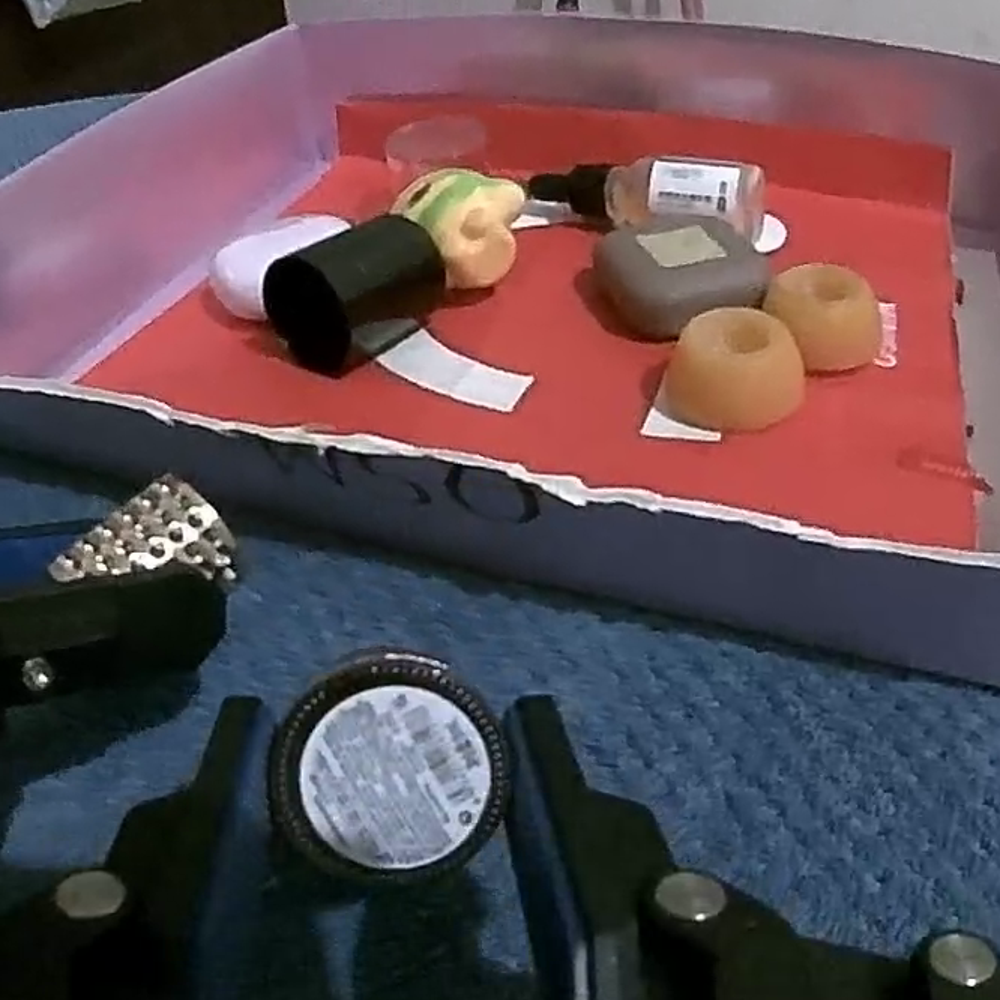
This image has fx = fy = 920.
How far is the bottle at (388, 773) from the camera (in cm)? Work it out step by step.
True size ≈ 2.9 cm
Endpoints: (388, 650), (388, 883)
Size in pixels = 883 − 650 = 233 px
Depth = focal length × true size / size in pixels = 920 × 2.9 / 233 = 11.5 cm
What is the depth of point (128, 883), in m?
0.08
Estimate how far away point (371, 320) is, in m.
0.25
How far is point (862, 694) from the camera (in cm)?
15.9
